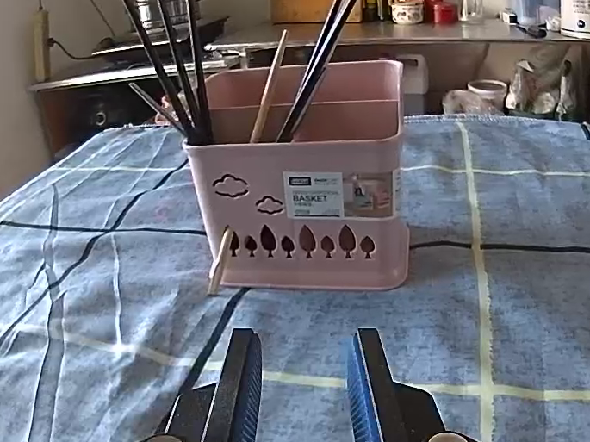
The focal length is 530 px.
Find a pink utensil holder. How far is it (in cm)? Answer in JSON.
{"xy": [310, 208], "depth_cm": 35.6}
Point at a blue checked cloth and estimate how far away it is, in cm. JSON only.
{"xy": [549, 317], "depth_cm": 30.8}
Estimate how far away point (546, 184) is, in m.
0.478
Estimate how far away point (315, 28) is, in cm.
156.9
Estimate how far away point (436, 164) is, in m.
0.552
